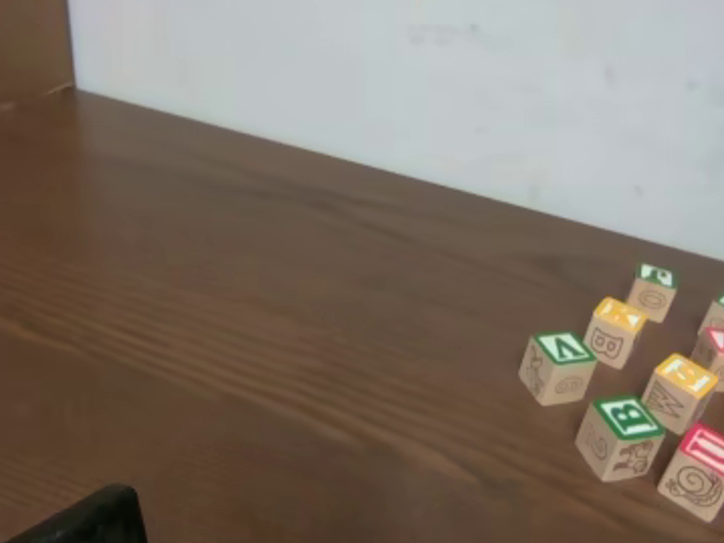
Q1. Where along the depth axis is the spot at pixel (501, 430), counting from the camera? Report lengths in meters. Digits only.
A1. 0.346

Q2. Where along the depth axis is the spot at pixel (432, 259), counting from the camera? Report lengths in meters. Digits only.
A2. 0.500

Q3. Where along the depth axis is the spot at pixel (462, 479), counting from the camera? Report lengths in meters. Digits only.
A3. 0.315

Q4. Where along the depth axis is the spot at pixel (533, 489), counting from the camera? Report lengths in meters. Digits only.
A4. 0.313

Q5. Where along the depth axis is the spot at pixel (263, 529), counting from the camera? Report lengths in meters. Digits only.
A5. 0.281

